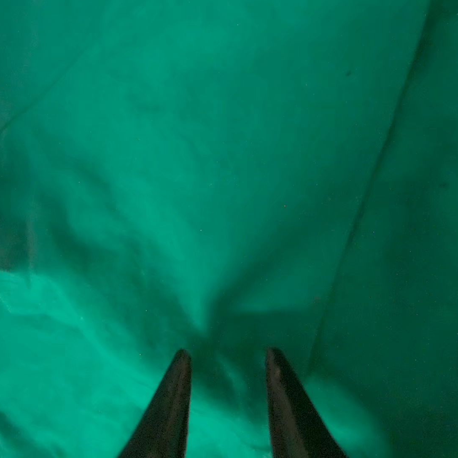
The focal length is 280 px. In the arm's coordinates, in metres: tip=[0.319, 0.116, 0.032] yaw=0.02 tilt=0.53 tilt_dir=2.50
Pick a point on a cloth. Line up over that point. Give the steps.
Cloth: pixel (219, 154)
Spot straight below the gripper: (242, 336)
Offset right in the picture ≈ -0.007 m
Offset up in the picture ≈ 0.064 m
Picture right, in the arm's axes = (cos(yaw), sin(yaw)) = (cos(0.02), sin(0.02)) = (1.000, 0.020)
Picture up, in the arm's axes = (-sin(yaw), cos(yaw)) = (-0.020, 1.000)
Move = offset right × picture right + offset up × picture up = -0.007 × (1.000, 0.020) + 0.064 × (-0.020, 1.000) = (-0.008, 0.064) m
Target = tip + move = (0.319, 0.116) + (-0.008, 0.064) = (0.311, 0.180) m
Length of the move = √((-0.008)² + 0.064²) = 0.064 m
Already lined up (within 0.02 m)? 0.064 ≥ 0.02, so no
